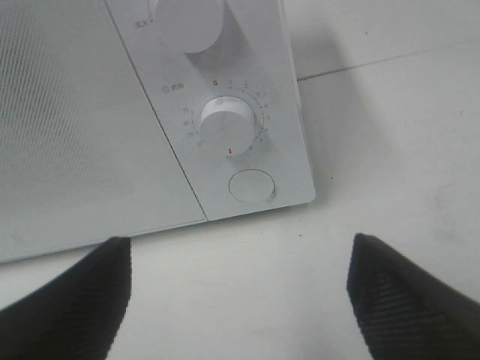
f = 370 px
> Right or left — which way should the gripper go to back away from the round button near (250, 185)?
Left.
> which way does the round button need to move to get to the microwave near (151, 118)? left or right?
Left.
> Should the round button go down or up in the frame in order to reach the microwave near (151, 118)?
Up.
